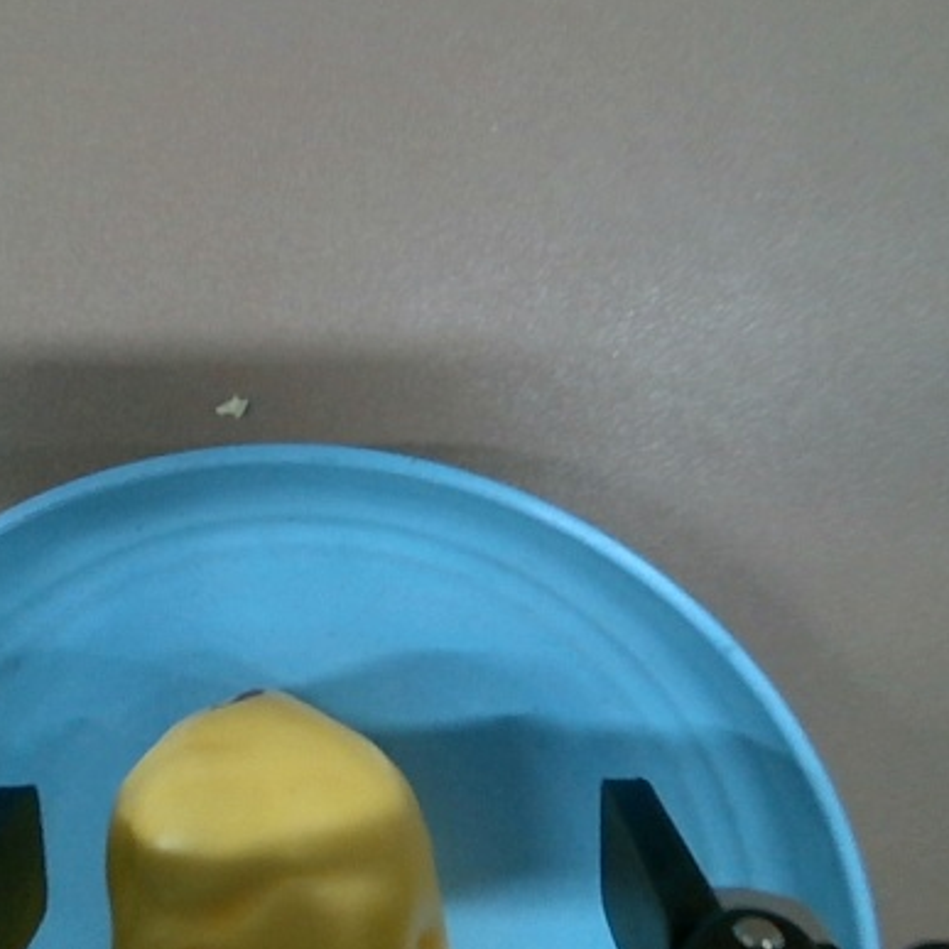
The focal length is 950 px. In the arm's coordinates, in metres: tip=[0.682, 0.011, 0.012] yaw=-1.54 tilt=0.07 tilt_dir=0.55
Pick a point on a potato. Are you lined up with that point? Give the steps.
Potato: at (278, 884)
Spot straight below the gripper: (323, 805)
Offset right in the image ≈ -0.004 m
Offset up in the image ≈ -0.003 m
Image right, in the arm's axes = (cos(yaw), sin(yaw)) = (cos(-1.54), sin(-1.54)) = (0.031, -1.000)
Image up, in the arm's axes = (-sin(yaw), cos(yaw)) = (1.000, 0.031)
Move = offset right · image right + offset up · image up = -0.004 · (0.031, -1.000) + (-0.003) · (1.000, 0.031) = (-0.003, 0.004) m
Goal = tip + move = (0.682, 0.011) + (-0.003, 0.004) = (0.679, 0.015) m
Distance to move = √((-0.003)² + 0.004²) = 0.005 m
Lined up (within 0.02 m)? 0.005 < 0.02, so yes
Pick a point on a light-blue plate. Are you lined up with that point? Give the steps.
Light-blue plate: at (332, 567)
Spot straight below the gripper: (323, 805)
Offset right in the image ≈ 0.001 m
Offset up in the image ≈ 0.040 m
Image right, in the arm's axes = (cos(yaw), sin(yaw)) = (cos(-1.54), sin(-1.54)) = (0.031, -1.000)
Image up, in the arm's axes = (-sin(yaw), cos(yaw)) = (1.000, 0.031)
Move = offset right · image right + offset up · image up = 0.001 · (0.031, -1.000) + 0.040 · (1.000, 0.031) = (0.040, 0.000) m
Goal = tip + move = (0.682, 0.011) + (0.040, 0.000) = (0.722, 0.011) m
Distance to move = √(0.040² + 0.000²) = 0.040 m
Lined up (within 0.02 m)? 0.040 ≥ 0.02, so no
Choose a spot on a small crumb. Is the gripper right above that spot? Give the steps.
Small crumb: at (234, 403)
Spot straight below the gripper: (323, 805)
Offset right in the image ≈ -0.017 m
Offset up in the image ≈ 0.070 m
Image right, in the arm's axes = (cos(yaw), sin(yaw)) = (cos(-1.54), sin(-1.54)) = (0.031, -1.000)
Image up, in the arm's axes = (-sin(yaw), cos(yaw)) = (1.000, 0.031)
Move = offset right · image right + offset up · image up = -0.017 · (0.031, -1.000) + 0.070 · (1.000, 0.031) = (0.069, 0.019) m
Goal = tip + move = (0.682, 0.011) + (0.069, 0.019) = (0.751, 0.030) m
Distance to move = √(0.069² + 0.019²) = 0.072 m
Lined up (within 0.02 m)? 0.072 ≥ 0.02, so no
